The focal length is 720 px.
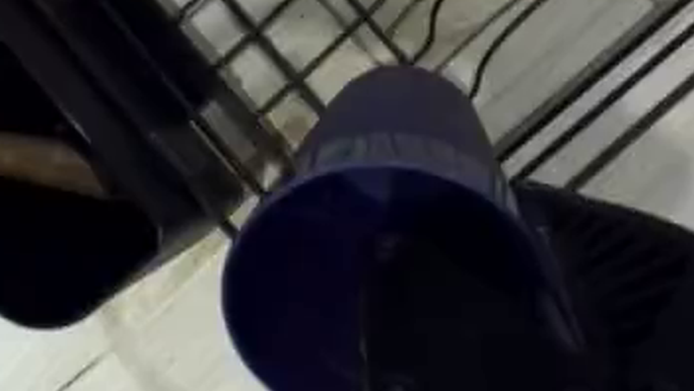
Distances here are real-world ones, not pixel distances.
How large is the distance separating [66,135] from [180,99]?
4.8cm

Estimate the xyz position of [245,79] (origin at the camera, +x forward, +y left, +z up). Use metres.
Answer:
(0.318, 0.045, 0.051)

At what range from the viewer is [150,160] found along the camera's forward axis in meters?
0.215

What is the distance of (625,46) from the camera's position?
308 mm

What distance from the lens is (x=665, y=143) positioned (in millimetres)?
311

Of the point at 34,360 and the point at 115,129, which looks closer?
the point at 115,129

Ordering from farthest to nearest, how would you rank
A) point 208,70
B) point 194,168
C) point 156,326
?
point 156,326, point 208,70, point 194,168

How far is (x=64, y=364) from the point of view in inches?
12.93

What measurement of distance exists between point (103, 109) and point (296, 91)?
0.119 metres

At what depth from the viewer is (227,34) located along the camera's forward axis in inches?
12.49

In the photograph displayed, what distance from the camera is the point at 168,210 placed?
8.08 inches

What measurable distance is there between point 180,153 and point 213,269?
0.096 m

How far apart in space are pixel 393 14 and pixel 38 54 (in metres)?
0.161

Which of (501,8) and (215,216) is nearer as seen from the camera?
(215,216)

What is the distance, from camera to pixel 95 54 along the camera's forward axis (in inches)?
9.32

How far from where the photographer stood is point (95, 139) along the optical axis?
0.194 metres

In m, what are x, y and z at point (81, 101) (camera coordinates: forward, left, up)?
(0.203, 0.075, 0.027)
